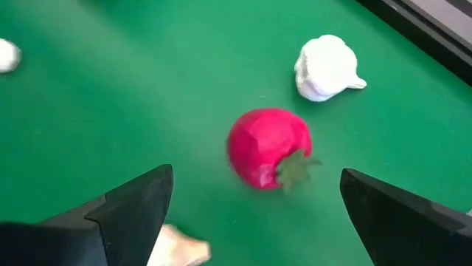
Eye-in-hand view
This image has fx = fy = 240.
My fingers vs the red fruit @ (x=269, y=140): how far apart, left to right?
-> 1.3 centimetres to the right
What's the distance from the claw tips to the white garlic bulb @ (x=327, y=61)?
1: 29.4 centimetres 2: 13.8 centimetres 3: 6.5 centimetres 4: 3.1 centimetres
-> 2
How much approach distance remains between the fingertips and the red fruit @ (x=269, y=140)?
1: 6.4 centimetres 2: 3.5 centimetres 3: 1.1 centimetres 4: 2.0 centimetres
-> 1
